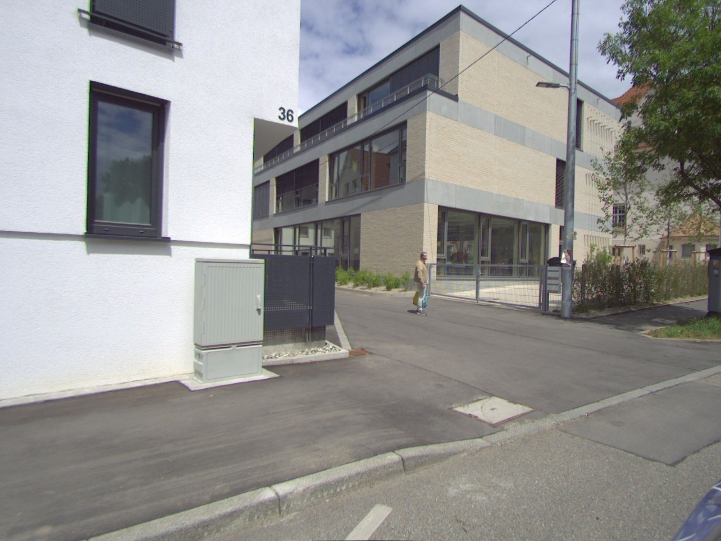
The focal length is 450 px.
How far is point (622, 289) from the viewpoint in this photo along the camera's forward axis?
13.6 meters

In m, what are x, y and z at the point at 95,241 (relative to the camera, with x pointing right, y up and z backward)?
(-2.83, 0.30, -4.83)

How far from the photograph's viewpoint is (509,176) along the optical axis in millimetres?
21319

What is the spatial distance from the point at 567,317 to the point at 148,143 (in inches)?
411

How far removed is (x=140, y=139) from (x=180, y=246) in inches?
52.9

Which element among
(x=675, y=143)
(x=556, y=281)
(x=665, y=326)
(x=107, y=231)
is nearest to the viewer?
(x=107, y=231)

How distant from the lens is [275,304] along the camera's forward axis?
20.5 feet

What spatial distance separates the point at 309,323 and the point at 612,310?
32.7 feet

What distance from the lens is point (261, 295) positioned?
18.0 ft

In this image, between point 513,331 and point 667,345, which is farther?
point 513,331

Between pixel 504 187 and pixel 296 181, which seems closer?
pixel 504 187

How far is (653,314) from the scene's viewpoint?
12.6 metres

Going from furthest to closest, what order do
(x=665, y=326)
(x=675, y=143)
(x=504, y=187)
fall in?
(x=504, y=187) → (x=665, y=326) → (x=675, y=143)

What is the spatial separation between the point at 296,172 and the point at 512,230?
1414 cm

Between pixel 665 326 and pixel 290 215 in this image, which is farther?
pixel 290 215

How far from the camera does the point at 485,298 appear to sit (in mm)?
15256

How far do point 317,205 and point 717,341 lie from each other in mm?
20594

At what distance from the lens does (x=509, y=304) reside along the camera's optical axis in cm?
1457

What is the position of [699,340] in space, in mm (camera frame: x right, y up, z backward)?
(6678, -1329, -8700)

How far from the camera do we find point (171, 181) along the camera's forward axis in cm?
531

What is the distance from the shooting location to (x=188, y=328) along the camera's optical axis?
5496 mm

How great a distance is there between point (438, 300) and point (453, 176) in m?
5.70

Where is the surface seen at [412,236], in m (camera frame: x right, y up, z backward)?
(2.13, 1.34, -18.37)
